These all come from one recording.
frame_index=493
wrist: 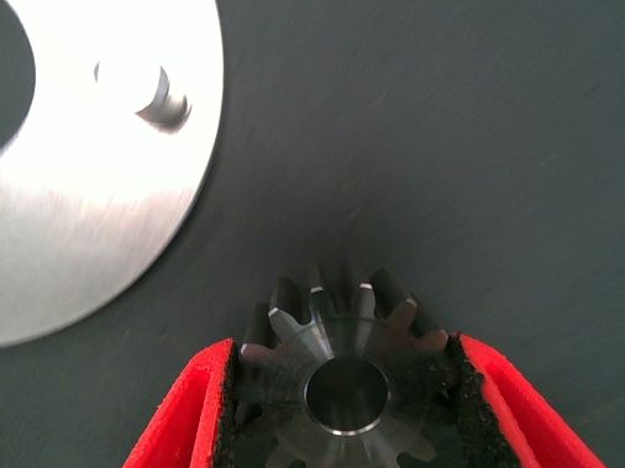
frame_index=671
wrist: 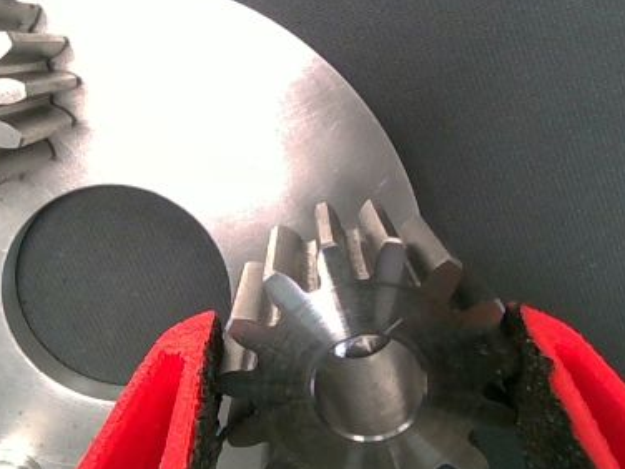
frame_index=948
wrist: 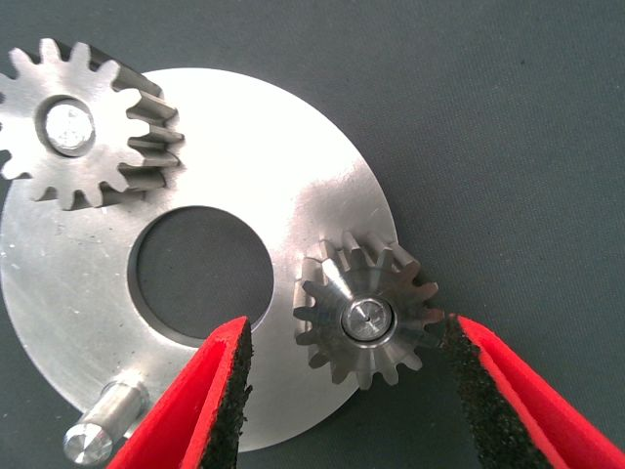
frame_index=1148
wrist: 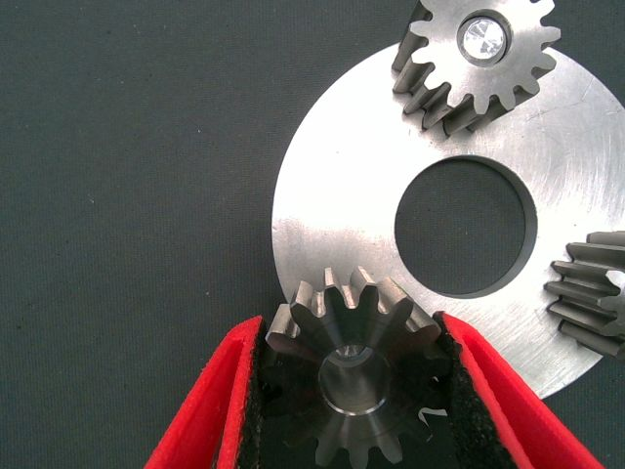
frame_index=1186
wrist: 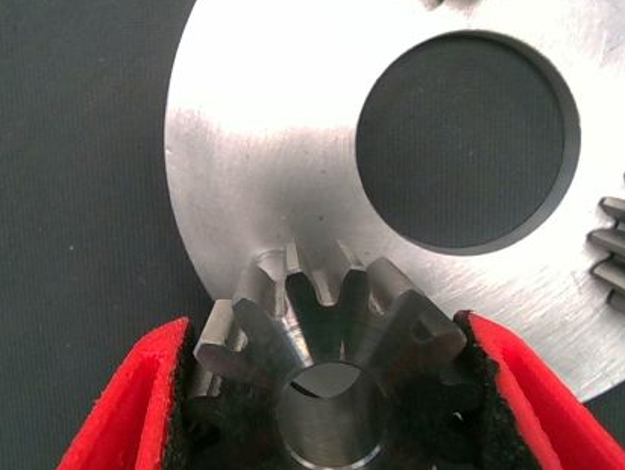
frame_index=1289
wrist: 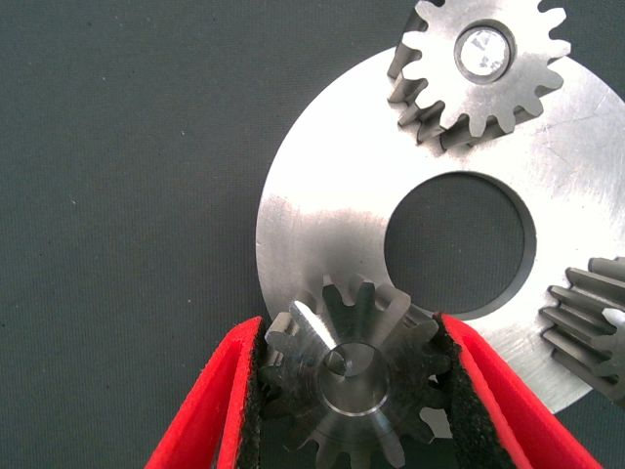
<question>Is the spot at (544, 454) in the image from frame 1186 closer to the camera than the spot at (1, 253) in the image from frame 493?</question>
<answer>yes</answer>
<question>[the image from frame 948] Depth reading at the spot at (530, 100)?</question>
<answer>~127 mm</answer>
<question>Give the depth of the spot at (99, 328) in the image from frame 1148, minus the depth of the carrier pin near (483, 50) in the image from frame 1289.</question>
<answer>47 mm</answer>
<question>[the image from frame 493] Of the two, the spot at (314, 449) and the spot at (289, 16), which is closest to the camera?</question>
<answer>the spot at (314, 449)</answer>
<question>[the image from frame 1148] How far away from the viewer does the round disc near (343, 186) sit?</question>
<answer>~131 mm</answer>
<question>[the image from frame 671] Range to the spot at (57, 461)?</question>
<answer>~151 mm</answer>
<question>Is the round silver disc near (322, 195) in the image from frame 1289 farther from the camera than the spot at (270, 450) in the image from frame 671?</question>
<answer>yes</answer>
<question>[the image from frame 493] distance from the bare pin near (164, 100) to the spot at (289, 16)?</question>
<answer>~46 mm</answer>
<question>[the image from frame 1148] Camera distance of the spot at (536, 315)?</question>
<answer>~133 mm</answer>
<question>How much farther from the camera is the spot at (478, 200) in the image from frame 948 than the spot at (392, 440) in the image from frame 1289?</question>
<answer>51 mm</answer>
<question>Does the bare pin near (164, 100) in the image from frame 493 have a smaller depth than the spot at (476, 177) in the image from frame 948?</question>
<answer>yes</answer>
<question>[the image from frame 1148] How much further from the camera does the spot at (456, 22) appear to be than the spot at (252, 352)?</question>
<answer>~21 mm</answer>
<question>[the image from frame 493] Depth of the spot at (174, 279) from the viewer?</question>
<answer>~126 mm</answer>
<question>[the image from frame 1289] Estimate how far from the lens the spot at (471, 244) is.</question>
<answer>~132 mm</answer>
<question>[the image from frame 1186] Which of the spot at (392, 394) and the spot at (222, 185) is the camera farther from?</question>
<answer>the spot at (222, 185)</answer>
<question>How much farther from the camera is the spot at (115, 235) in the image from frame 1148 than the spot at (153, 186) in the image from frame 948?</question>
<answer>26 mm</answer>
